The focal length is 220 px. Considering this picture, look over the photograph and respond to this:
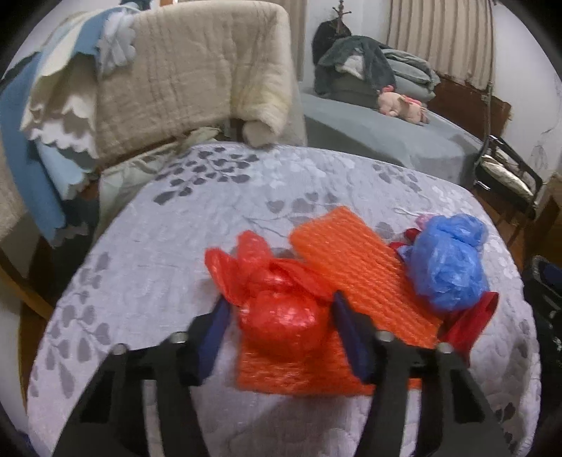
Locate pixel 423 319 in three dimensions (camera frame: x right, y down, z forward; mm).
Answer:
(95, 54, 114)

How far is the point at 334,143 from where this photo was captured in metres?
0.71

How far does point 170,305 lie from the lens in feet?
0.47

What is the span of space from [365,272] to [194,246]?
0.481 ft

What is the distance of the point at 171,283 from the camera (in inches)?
6.24

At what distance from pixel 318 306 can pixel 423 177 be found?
1.117ft

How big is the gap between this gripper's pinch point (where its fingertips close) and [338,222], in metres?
0.07

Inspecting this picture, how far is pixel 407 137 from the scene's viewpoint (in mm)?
624

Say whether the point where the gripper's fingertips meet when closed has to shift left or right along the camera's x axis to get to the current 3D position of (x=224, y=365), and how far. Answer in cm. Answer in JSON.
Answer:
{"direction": "left", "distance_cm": 3.6}

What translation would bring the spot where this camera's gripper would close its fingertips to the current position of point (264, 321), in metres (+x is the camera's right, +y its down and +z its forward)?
(-0.007, 0.004, -0.035)

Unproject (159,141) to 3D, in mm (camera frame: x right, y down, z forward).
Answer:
(-226, -182, 324)

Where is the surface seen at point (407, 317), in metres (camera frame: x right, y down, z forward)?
(0.082, 0.050, 0.114)

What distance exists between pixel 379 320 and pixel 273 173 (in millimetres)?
228

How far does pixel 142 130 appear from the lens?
28.3cm

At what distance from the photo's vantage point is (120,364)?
52 mm

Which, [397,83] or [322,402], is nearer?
[322,402]

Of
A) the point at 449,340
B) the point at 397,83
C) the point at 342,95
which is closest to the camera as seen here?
the point at 449,340

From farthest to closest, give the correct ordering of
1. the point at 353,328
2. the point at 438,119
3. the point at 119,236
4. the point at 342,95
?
the point at 438,119 > the point at 342,95 > the point at 119,236 > the point at 353,328

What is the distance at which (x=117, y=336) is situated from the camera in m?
0.12

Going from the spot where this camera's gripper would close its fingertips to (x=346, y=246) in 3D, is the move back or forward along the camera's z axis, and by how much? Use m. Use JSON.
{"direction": "forward", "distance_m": 0.020}

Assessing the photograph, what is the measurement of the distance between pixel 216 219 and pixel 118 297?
125 millimetres

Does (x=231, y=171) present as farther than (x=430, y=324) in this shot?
Yes

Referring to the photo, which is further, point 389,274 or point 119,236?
point 119,236

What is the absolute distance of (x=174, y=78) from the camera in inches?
9.89

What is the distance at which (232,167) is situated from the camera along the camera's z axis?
290 millimetres

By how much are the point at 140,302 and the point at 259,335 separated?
4.48 inches

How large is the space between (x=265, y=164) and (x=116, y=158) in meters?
0.29
